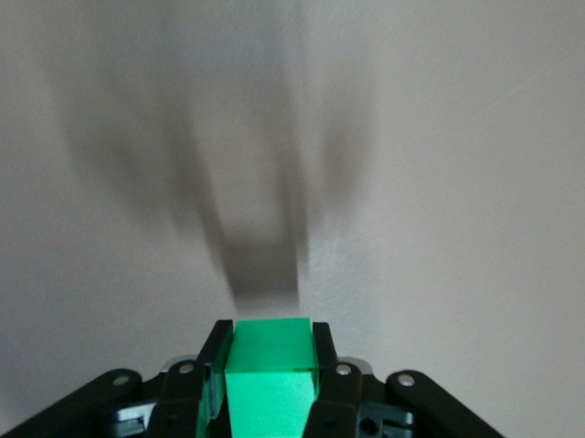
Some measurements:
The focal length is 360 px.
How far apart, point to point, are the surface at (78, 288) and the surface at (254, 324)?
Just about 110 millimeters.

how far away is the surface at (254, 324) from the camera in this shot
It's roughly 147 millimeters from the lens.

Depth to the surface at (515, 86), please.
The surface at (515, 86) sits about 149 millimeters away.

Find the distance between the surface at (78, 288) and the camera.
Around 191 millimeters.

